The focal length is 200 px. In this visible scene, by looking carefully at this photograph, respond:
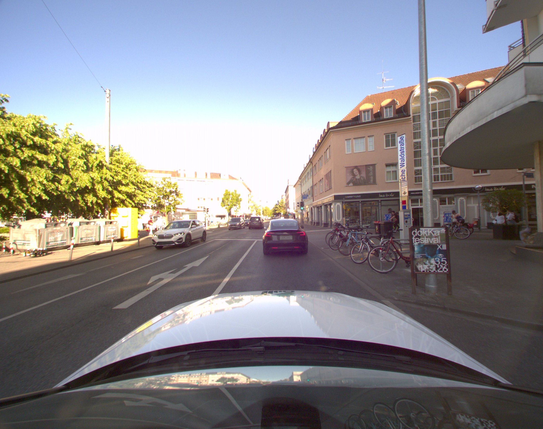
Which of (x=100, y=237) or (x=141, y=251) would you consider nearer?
(x=141, y=251)

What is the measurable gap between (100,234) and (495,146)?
19417mm

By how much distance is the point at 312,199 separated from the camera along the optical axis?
119ft

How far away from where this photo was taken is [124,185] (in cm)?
1582

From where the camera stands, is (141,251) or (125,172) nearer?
(141,251)

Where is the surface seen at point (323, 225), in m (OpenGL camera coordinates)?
(6.60, -1.57, -27.61)

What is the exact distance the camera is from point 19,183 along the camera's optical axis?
9516 millimetres

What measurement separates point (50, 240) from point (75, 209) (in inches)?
141

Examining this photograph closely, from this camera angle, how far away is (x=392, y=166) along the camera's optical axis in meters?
20.9

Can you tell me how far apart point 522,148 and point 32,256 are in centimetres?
2014

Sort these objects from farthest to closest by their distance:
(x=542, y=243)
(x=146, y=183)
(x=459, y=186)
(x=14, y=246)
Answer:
(x=459, y=186) → (x=146, y=183) → (x=14, y=246) → (x=542, y=243)

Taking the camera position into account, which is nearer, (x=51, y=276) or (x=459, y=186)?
(x=51, y=276)

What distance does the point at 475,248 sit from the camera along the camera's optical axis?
309 inches

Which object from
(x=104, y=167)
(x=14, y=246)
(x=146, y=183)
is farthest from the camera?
(x=146, y=183)

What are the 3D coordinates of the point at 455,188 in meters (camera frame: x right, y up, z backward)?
(16.68, 2.27, -18.84)

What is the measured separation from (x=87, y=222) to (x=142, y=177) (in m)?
5.88

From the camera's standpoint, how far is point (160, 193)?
91.3 ft

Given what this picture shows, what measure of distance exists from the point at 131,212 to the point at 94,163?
3812 mm

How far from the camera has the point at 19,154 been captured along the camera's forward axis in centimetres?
945

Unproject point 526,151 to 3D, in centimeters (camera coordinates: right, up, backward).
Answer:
(889, 217, -719)

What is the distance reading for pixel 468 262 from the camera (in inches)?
231

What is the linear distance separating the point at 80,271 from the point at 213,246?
223 inches

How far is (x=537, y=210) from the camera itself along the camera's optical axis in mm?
6235
